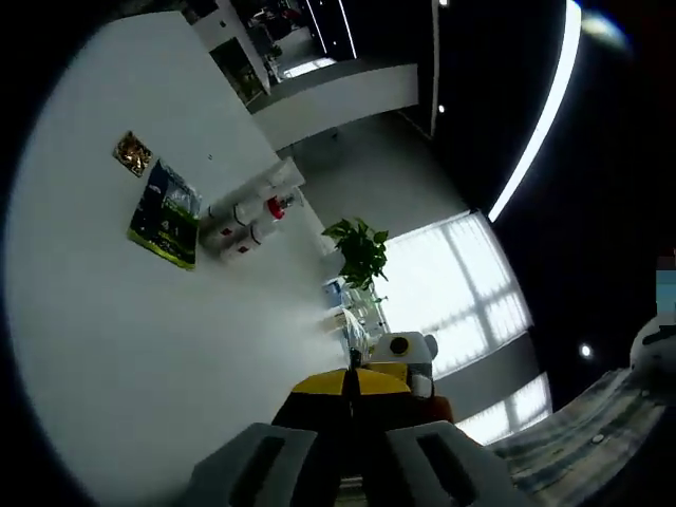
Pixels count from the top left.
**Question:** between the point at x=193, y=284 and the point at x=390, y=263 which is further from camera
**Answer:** The more distant is the point at x=390, y=263.

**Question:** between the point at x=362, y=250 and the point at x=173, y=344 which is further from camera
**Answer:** The more distant is the point at x=362, y=250.

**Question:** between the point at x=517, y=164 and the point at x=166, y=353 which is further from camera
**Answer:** The more distant is the point at x=517, y=164.

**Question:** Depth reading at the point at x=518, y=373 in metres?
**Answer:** Around 1.898 metres.

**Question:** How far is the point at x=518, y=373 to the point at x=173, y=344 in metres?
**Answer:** Roughly 3.074 metres.

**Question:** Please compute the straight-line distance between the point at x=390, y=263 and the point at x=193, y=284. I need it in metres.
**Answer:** Somewhere around 2.450 metres.

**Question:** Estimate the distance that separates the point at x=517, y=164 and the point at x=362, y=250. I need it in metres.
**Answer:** Looks like 1.622 metres.

